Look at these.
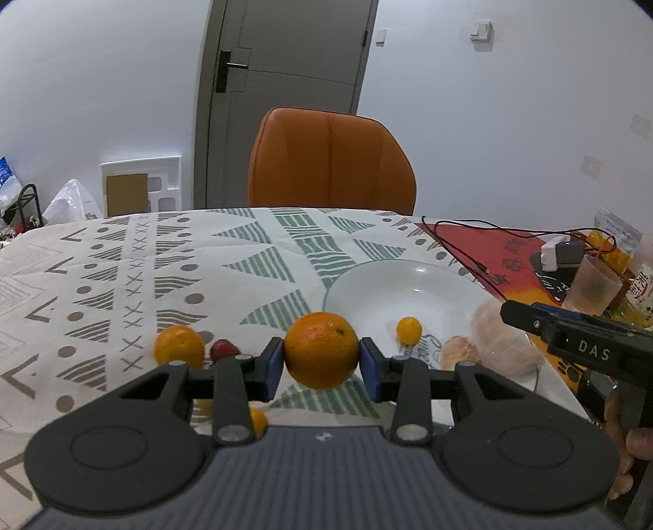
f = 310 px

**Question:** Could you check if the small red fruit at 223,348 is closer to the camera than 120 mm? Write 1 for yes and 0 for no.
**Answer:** 0

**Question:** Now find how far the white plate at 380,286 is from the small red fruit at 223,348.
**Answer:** It's about 171 mm.

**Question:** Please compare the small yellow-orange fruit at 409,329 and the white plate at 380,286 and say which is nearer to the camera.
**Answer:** The small yellow-orange fruit, by the look of it.

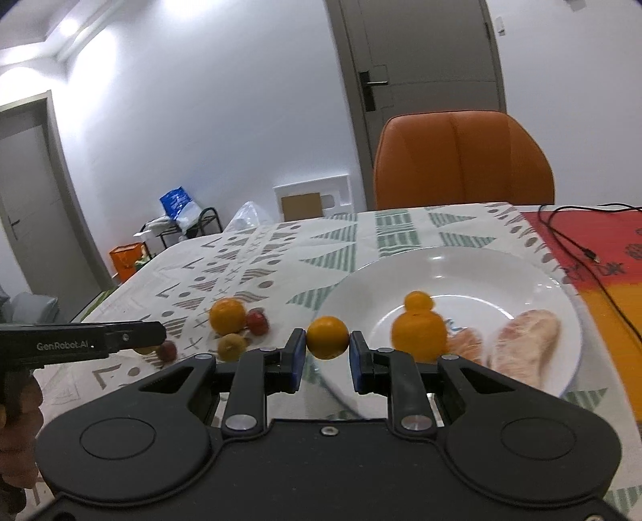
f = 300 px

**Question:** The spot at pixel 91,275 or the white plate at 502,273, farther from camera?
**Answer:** The spot at pixel 91,275 lies farther out.

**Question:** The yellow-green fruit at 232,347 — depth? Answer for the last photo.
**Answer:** About 253 mm.

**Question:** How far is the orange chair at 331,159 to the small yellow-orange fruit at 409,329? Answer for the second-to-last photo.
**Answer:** The distance is about 617 mm.

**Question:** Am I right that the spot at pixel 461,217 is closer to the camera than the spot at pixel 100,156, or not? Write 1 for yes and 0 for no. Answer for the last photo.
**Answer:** 1

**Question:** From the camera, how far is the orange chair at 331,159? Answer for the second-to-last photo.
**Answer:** 769 mm.

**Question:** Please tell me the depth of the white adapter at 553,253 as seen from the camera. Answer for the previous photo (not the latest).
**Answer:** Depth: 490 mm.

